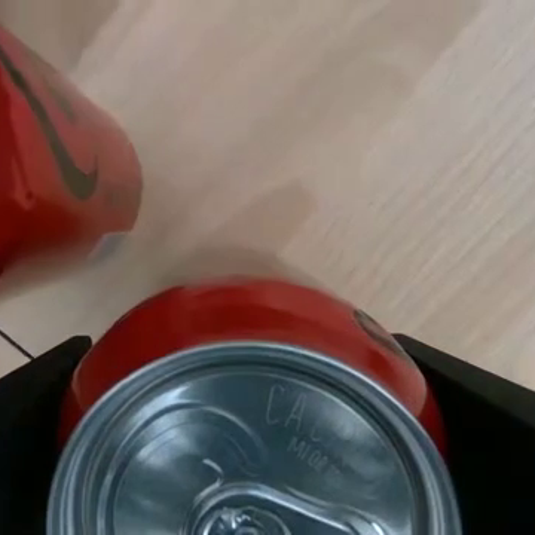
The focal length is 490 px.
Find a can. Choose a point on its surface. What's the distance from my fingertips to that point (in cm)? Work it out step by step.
Where the fingertips would meet: pixel (245, 353), depth ≈ 10.9 cm
Can: pixel (251, 422), depth ≈ 6.9 cm
Ahead = object depth − fingertip depth = 6.9 − 10.9 = -4.0 cm
Right of the fingertips ≈ -0.3 cm
Down from the fingertips ≈ 0.3 cm
Distance = √(ahead² + right² + down²) = √((-4.0)² + (-0.3)² + 0.3²) = 4.0 cm
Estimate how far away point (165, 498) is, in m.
0.070
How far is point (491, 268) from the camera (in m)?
0.176
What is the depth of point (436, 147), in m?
0.173
